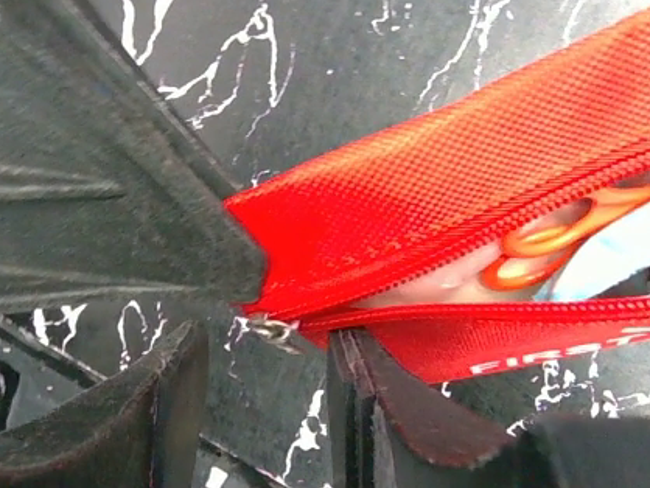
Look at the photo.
> depth from camera for the spot at pixel (x=476, y=425)
Tell me briefly.
The camera is 8.3 cm from the spot at pixel (x=476, y=425).
> depth from camera for the spot at pixel (x=591, y=61)
Tell me briefly.
The camera is 10.4 cm from the spot at pixel (x=591, y=61).
> depth from camera for the spot at pixel (x=111, y=97)
Tell me briefly.
The camera is 9.9 cm from the spot at pixel (x=111, y=97).
